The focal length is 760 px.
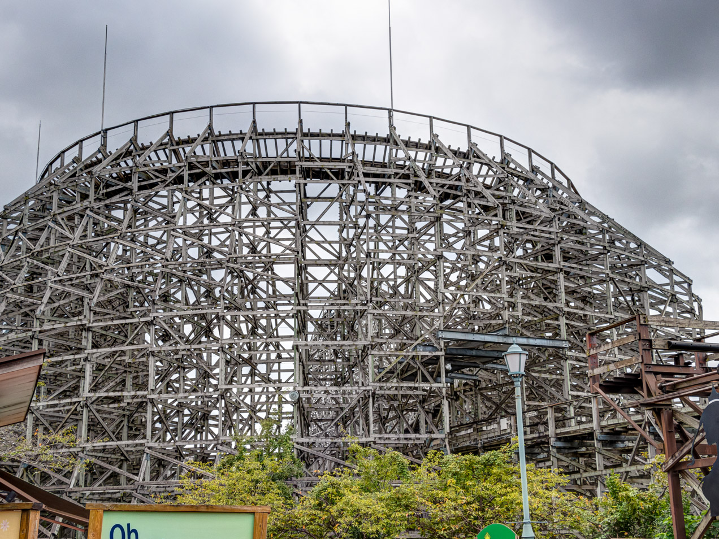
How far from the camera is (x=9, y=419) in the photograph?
1889 cm

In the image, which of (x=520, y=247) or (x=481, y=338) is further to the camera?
(x=520, y=247)

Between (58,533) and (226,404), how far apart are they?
27.2 ft

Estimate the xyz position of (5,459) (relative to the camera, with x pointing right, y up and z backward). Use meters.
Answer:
(-13.18, -7.08, -27.61)

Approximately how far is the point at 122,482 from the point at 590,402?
2000 centimetres

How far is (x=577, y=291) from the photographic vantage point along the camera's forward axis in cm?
3771

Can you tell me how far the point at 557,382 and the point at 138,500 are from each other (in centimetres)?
1946

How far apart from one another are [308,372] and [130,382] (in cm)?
864

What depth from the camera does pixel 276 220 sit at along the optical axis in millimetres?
31427

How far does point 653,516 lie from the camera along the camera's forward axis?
1820cm

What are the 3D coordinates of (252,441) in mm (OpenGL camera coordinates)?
(-3566, -5759, -25117)

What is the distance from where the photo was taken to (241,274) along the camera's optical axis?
31453 millimetres

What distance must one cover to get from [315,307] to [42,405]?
455 inches

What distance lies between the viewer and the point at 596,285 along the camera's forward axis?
3389cm

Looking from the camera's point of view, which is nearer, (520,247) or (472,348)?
(472,348)

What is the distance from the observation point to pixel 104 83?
38192 mm

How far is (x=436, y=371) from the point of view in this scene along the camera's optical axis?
3201 centimetres

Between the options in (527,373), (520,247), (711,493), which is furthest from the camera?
(520,247)

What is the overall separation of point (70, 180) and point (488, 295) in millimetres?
20585

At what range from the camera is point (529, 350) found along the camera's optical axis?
33166 mm

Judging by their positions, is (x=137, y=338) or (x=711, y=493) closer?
(x=711, y=493)

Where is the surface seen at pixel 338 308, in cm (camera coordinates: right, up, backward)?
(-81, -154, -2950)

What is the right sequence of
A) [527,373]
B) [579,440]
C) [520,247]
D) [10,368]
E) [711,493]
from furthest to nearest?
[520,247] → [527,373] → [579,440] → [10,368] → [711,493]
